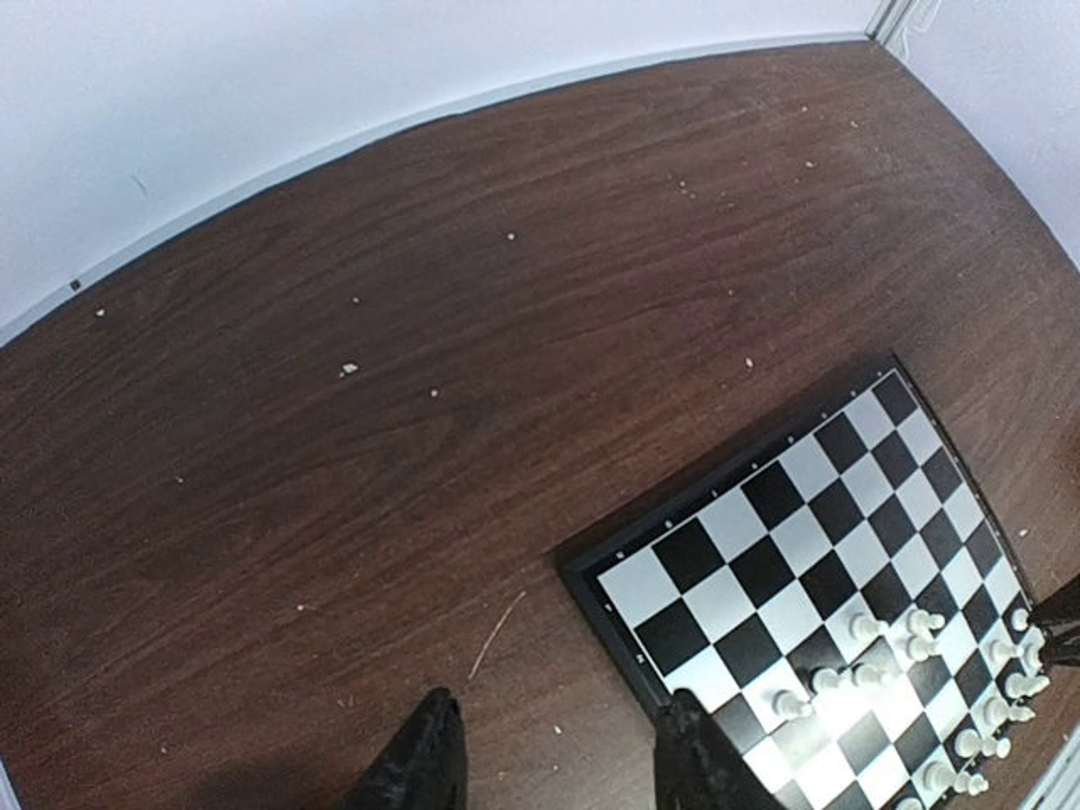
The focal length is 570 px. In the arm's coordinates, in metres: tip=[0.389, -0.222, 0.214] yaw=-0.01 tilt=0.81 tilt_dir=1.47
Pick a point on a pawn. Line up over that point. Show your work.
Pawn: pixel (788, 707)
Where the gripper would land: (524, 667)
Offset right in the image ≈ 0.143 m
Offset up in the image ≈ -0.030 m
Image right, in the arm's axes = (cos(yaw), sin(yaw)) = (cos(-0.01), sin(-0.01)) = (1.000, -0.010)
Image up, in the arm's axes = (-sin(yaw), cos(yaw)) = (0.010, 1.000)
Move = offset right · image right + offset up · image up = 0.143 · (1.000, -0.010) + (-0.030) · (0.010, 1.000) = (0.143, -0.031) m
New position = tip + move = (0.389, -0.222) + (0.143, -0.031) = (0.532, -0.253) m
Distance to move = √(0.143² + (-0.031)²) = 0.146 m
Lined up to begin with (within 0.02 m)? 0.146 ≥ 0.02, so no
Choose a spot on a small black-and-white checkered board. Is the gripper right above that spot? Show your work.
Small black-and-white checkered board: pixel (729, 594)
Where the gripper would land: (524, 667)
Offset right in the image ≈ 0.109 m
Offset up in the image ≈ 0.037 m
Image right, in the arm's axes = (cos(yaw), sin(yaw)) = (cos(-0.01), sin(-0.01)) = (1.000, -0.010)
Image up, in the arm's axes = (-sin(yaw), cos(yaw)) = (0.010, 1.000)
Move = offset right · image right + offset up · image up = 0.109 · (1.000, -0.010) + 0.037 · (0.010, 1.000) = (0.109, 0.036) m
New position = tip + move = (0.389, -0.222) + (0.109, 0.036) = (0.498, -0.186) m
Distance to move = √(0.109² + 0.036²) = 0.115 m
Lined up (within 0.02 m)? 0.115 ≥ 0.02, so no
